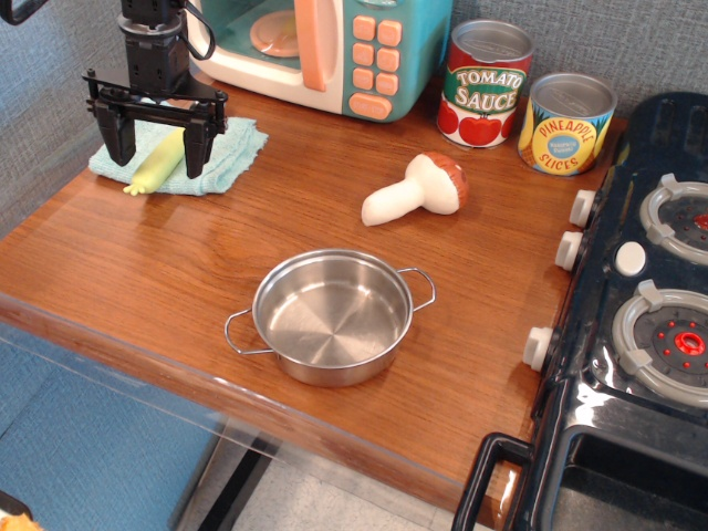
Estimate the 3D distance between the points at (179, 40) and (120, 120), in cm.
7.4
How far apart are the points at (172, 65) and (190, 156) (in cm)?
6.5
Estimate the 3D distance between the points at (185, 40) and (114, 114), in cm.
7.3
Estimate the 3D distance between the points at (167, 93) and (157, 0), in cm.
6.3
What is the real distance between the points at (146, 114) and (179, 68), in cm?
4.1
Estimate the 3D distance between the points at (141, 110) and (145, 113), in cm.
0.4
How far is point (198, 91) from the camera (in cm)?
47.6
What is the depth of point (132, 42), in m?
0.446
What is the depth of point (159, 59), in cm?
45.1
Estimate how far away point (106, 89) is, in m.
0.486
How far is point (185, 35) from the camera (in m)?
0.480
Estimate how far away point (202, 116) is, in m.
0.477
